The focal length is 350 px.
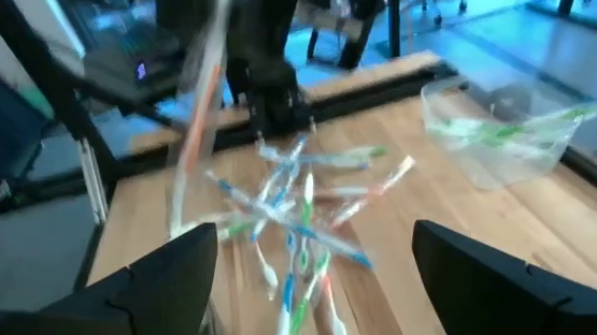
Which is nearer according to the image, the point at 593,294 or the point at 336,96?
the point at 593,294

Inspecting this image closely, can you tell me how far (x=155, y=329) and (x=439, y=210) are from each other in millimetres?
483

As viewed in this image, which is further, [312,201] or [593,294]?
[312,201]

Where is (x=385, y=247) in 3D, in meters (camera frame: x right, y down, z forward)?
(0.115, 0.106, 0.460)

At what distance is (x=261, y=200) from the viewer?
546 millimetres

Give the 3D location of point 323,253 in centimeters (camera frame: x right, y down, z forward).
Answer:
(3.2, 11.3, 45.2)

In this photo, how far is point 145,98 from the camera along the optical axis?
837 millimetres

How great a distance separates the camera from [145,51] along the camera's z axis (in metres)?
1.069

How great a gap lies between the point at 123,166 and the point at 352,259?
50.6cm

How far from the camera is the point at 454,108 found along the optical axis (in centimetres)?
66.6

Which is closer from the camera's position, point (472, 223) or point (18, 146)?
point (472, 223)

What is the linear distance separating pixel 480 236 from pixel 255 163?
1.278ft

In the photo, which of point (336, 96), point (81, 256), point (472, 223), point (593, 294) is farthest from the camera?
point (336, 96)

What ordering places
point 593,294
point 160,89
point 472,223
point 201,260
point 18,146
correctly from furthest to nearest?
point 18,146, point 160,89, point 472,223, point 201,260, point 593,294

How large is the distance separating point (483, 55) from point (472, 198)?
8.461 ft

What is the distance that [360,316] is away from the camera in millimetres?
394

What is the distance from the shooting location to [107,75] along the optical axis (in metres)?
0.986

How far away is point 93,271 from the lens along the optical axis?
20.56 inches

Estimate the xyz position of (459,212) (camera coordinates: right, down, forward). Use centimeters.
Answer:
(22.2, 6.2, 48.3)

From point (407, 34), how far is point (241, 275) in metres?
3.213

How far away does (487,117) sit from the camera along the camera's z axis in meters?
0.625

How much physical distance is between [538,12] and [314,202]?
3.534 meters

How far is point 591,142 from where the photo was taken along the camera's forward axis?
1.730 m
